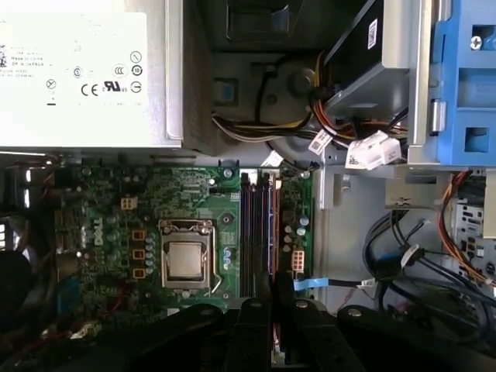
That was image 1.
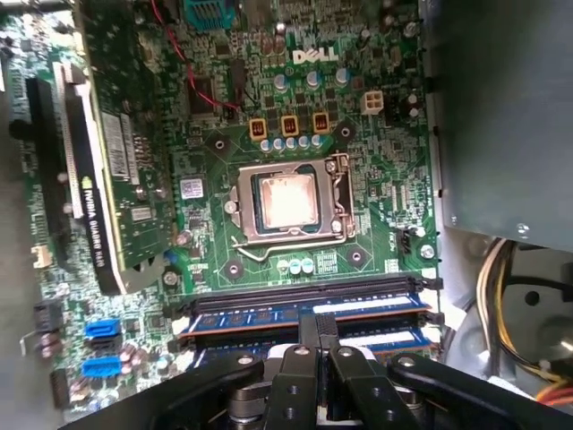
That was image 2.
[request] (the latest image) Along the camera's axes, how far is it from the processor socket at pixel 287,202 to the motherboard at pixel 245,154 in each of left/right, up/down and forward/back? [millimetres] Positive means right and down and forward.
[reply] -25, -28, 2
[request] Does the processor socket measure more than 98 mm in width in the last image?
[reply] no
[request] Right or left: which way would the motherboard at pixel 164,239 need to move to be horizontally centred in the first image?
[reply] right
